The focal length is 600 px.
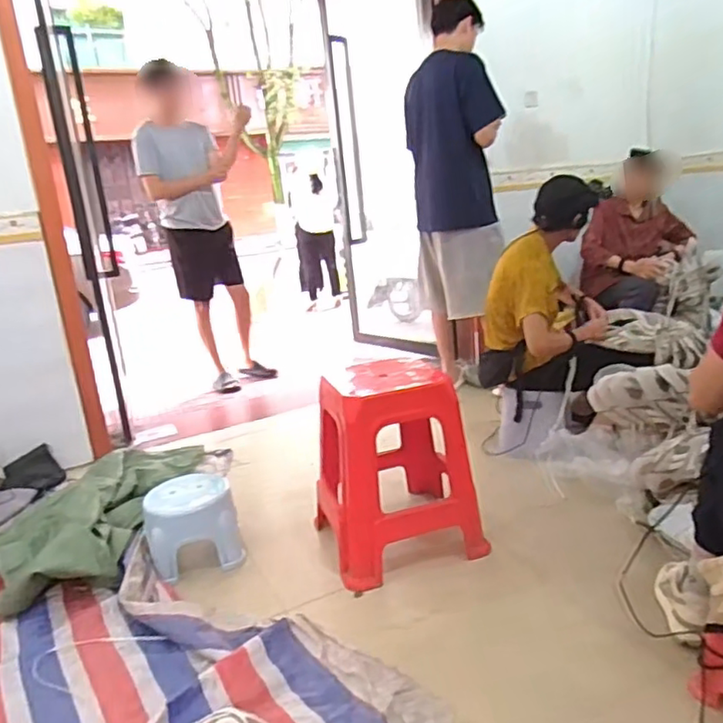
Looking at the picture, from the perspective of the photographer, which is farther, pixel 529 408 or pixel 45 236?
pixel 45 236

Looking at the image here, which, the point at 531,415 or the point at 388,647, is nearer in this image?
the point at 388,647

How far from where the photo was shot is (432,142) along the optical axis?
8.723 ft

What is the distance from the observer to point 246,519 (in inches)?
80.14

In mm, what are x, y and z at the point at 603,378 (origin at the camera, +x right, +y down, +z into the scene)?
(703, 48, 1751)

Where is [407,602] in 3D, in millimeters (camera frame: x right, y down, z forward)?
(114, 596, 1491)

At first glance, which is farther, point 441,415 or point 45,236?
point 45,236

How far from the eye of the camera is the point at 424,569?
162.2 centimetres

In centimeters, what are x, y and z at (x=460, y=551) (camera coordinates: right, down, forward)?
(26.9, 51.7, 163.8)

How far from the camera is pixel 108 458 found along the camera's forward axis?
242.0cm

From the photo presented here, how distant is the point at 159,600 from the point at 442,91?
7.351 feet

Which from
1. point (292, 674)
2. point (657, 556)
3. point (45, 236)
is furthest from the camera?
point (45, 236)

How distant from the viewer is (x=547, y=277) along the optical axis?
1993 mm

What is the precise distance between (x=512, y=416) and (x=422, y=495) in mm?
484

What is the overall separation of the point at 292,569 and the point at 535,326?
3.500ft

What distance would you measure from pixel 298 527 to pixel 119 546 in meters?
0.546

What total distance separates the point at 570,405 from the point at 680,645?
3.893 feet

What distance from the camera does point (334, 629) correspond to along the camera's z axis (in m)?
1.420

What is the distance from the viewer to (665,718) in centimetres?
106.7

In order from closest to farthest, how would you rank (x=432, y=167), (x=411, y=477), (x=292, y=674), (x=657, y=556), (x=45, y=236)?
(x=292, y=674)
(x=657, y=556)
(x=411, y=477)
(x=45, y=236)
(x=432, y=167)

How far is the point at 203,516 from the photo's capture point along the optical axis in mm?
1710

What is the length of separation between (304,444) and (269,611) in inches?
40.33

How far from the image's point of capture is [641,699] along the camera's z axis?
109.7cm
